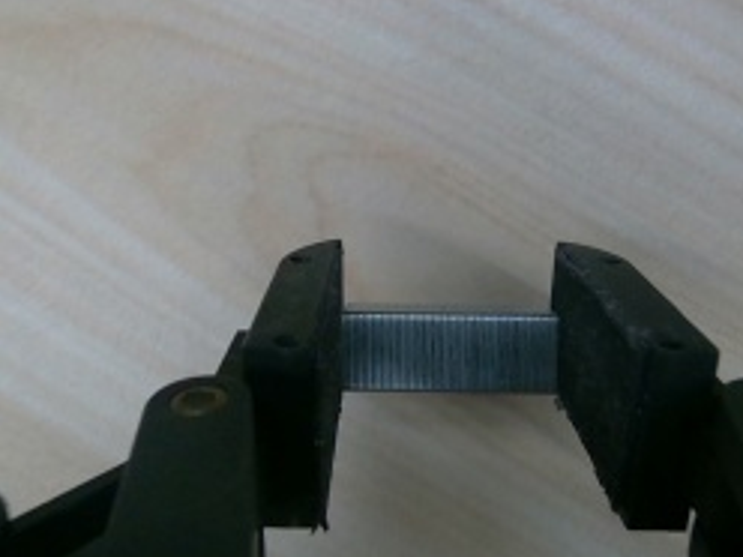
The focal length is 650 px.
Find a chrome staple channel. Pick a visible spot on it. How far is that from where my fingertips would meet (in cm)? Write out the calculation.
Where the fingertips would meet: at (442, 304), depth: about 11.2 cm
Chrome staple channel: at (417, 351), depth: about 9.4 cm
Ahead = object depth - fingertip depth = 9.4 - 11.2 = -1.8 cm
Right of the fingertips: about -0.5 cm
Down from the fingertips: about 0.6 cm
Total distance = sqrt(ahead^2 + right^2 + down^2) = sqrt((-1.8)^2 + (-0.5)^2 + 0.6^2) = 2.0 cm
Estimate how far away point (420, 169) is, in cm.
12.3
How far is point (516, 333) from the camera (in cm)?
9.3
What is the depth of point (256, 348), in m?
0.070
